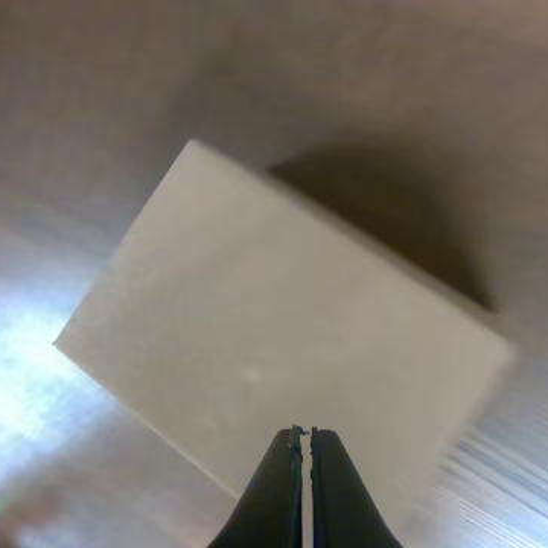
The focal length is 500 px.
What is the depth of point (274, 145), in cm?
35.6
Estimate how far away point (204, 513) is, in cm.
39.4
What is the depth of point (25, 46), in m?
0.418
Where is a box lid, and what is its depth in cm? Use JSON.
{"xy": [270, 326], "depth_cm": 25.5}
